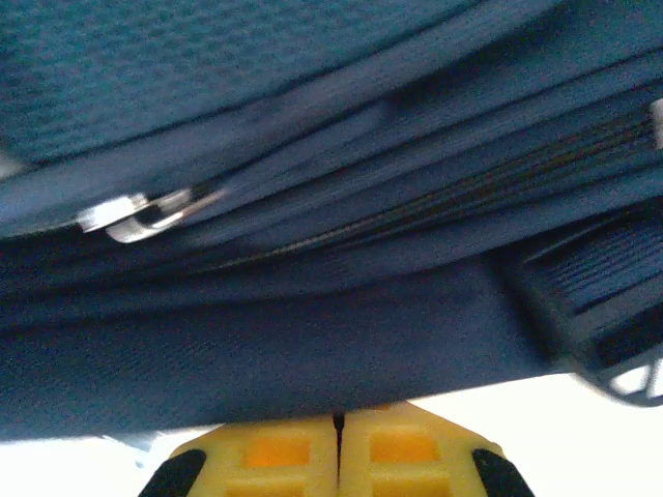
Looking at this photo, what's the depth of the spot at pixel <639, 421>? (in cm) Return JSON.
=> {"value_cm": 17.1}
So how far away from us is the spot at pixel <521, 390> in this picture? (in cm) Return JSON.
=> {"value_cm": 16.9}
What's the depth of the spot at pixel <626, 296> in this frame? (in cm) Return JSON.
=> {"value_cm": 8.0}
